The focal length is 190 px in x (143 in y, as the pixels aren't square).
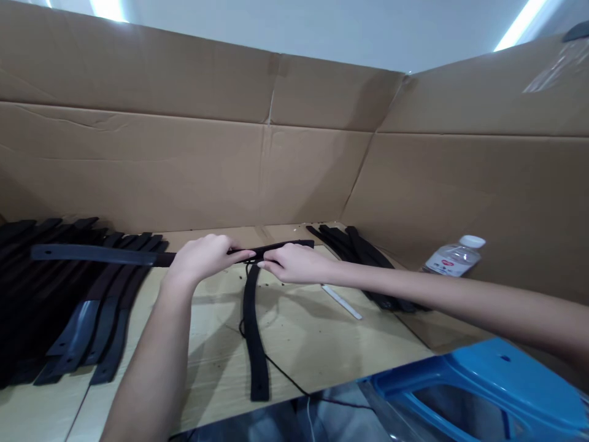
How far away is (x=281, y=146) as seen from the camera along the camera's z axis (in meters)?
0.581

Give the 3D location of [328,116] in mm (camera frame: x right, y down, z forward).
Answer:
(91, -391, 568)

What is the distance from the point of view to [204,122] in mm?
480

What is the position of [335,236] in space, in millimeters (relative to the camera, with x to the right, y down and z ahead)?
(136, 74, 695)

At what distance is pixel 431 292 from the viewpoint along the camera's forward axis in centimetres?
22.6

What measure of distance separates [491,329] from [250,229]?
0.615 meters

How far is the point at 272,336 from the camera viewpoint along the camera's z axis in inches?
13.49

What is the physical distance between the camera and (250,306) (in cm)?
38.8

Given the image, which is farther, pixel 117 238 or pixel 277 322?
pixel 117 238

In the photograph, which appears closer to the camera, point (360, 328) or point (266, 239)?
point (360, 328)

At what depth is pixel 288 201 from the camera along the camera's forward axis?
0.724 metres

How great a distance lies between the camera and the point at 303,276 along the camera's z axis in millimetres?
253

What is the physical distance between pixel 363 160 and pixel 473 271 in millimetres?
503

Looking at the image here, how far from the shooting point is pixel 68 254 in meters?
0.209

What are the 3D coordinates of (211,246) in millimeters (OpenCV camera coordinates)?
(-115, 47, 252)

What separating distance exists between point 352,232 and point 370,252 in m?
0.125

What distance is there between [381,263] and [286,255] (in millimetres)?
423

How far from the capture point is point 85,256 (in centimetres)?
21.7

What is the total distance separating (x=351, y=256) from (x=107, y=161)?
76.5cm

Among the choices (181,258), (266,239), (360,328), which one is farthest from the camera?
(266,239)

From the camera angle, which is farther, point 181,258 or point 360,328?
point 360,328

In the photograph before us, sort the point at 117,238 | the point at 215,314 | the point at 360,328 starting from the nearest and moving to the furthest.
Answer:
1. the point at 215,314
2. the point at 360,328
3. the point at 117,238

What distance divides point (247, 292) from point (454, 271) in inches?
17.24
